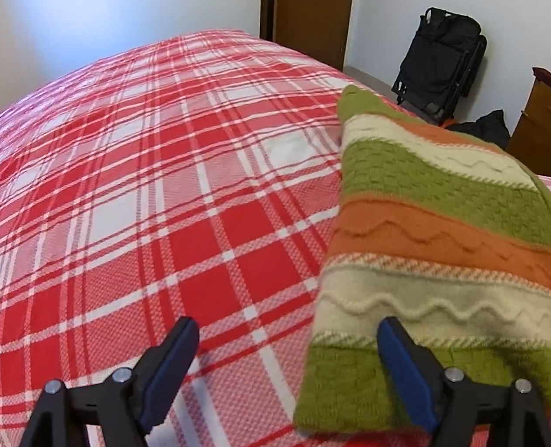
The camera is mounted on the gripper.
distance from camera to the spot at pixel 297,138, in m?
Around 0.242m

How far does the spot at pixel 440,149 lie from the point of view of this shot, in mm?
Around 170mm

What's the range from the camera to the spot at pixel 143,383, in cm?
Around 6.4cm

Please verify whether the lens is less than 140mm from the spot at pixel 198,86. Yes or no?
No

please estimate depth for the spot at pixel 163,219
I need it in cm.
Around 17.6cm

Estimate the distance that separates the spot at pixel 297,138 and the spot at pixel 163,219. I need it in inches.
Around 5.5in

